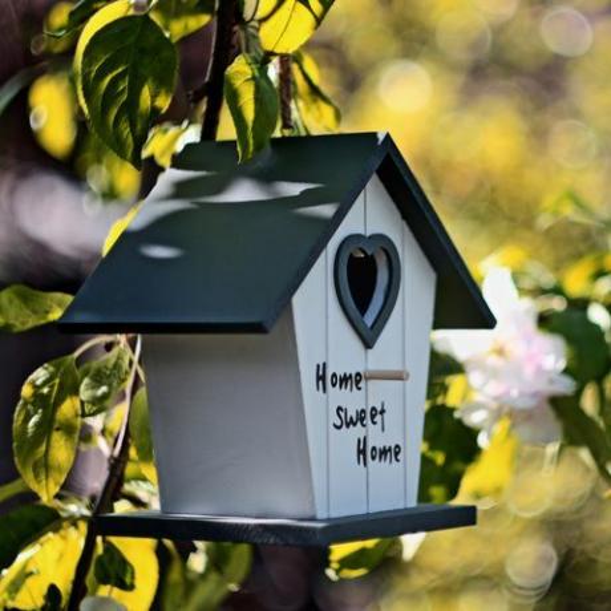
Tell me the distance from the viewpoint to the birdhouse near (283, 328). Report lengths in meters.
1.188 m
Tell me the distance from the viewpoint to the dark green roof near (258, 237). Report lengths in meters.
1.190 m
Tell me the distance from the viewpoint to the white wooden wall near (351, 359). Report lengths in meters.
1.232 m
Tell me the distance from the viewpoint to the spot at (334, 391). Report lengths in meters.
1.212 m
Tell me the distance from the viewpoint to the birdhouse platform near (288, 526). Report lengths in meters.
1.155 m
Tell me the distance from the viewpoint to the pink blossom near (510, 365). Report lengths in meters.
1.526 m
